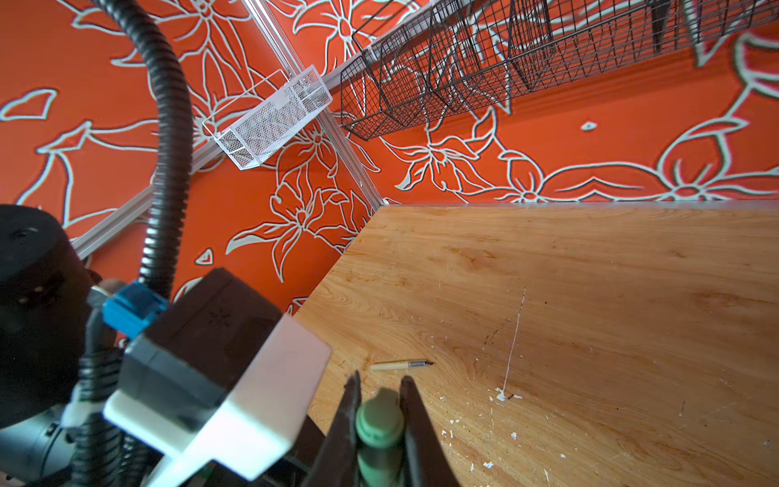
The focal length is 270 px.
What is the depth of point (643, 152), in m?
0.431
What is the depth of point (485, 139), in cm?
57.8
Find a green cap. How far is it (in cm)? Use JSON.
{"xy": [379, 414], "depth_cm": 7.4}
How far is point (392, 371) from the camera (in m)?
0.481
